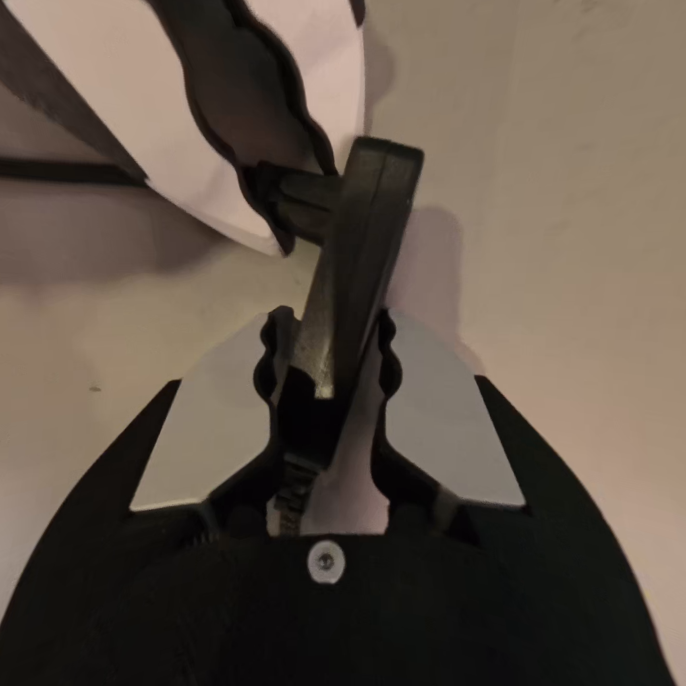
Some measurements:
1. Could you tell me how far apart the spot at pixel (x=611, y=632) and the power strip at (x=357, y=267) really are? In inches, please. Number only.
3.7
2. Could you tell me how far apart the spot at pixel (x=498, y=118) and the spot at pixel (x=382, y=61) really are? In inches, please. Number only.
2.2
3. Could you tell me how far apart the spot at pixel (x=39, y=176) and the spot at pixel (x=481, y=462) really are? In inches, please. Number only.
8.1
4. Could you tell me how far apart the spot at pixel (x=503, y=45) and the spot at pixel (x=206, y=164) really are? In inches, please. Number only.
5.4
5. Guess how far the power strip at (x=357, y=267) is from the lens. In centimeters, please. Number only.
10.8
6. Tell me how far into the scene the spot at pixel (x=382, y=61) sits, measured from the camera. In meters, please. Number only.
0.139
